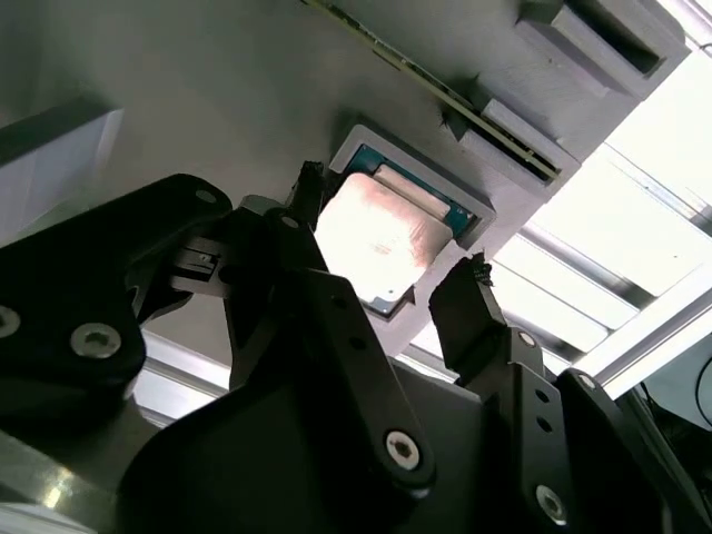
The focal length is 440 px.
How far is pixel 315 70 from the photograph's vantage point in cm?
13.8

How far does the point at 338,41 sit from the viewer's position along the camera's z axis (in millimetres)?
134

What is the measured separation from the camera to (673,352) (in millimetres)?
207

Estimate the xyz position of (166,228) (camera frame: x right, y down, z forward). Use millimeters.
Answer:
(-38, -7, 90)

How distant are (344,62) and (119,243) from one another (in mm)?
90

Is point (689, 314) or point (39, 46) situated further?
point (689, 314)

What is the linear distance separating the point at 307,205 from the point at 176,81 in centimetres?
6.2

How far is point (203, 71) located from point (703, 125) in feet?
0.557

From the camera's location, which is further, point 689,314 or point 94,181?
point 689,314

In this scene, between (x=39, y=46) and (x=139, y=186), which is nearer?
(x=39, y=46)

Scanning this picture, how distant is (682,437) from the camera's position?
144.5cm

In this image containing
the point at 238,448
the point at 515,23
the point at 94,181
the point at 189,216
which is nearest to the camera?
the point at 238,448

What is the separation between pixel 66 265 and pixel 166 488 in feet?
0.136

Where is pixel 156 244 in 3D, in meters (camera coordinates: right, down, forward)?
(-0.039, -0.004, 0.086)

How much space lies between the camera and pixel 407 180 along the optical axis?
146 mm

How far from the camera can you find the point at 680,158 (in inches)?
6.19

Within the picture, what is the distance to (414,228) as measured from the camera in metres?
0.153

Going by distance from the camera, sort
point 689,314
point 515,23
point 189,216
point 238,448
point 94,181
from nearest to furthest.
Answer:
point 238,448 → point 189,216 → point 515,23 → point 94,181 → point 689,314

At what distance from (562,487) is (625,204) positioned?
0.441 ft

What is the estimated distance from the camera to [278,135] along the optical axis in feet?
0.492

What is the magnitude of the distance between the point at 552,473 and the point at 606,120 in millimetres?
119

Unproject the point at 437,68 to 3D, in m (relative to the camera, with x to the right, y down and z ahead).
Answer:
(0.026, -0.061, 0.136)

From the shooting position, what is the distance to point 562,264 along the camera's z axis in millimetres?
184
